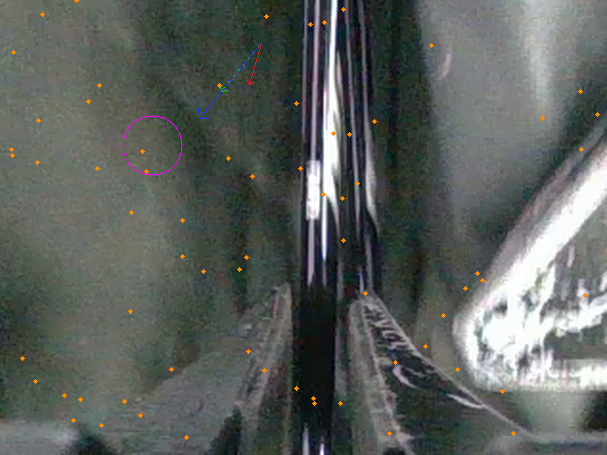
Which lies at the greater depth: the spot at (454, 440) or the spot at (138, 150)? the spot at (138, 150)
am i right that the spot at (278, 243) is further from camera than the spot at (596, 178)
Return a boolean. true
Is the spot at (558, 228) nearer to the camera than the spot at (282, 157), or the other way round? the spot at (558, 228)
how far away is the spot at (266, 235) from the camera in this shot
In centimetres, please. 21.8cm
